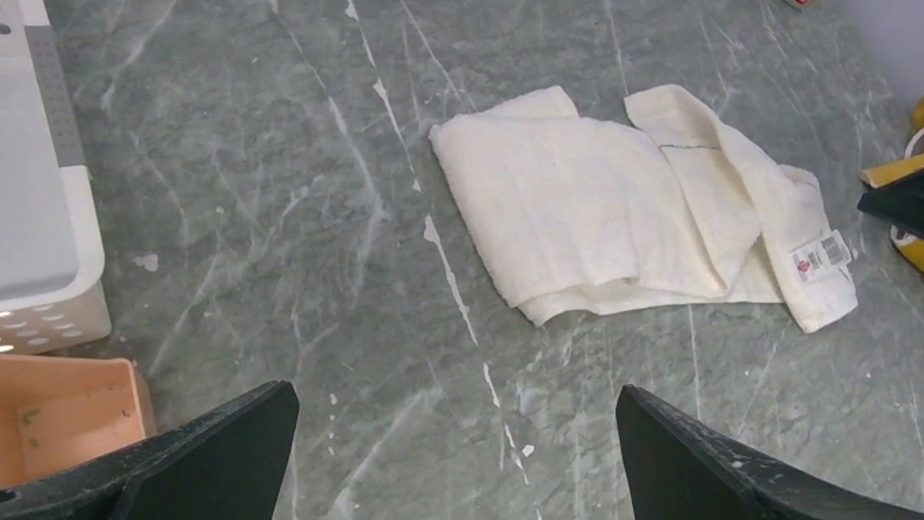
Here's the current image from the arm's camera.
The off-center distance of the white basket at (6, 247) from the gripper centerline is 0.256 m left.
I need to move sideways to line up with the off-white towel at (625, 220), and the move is 0.115 m right.
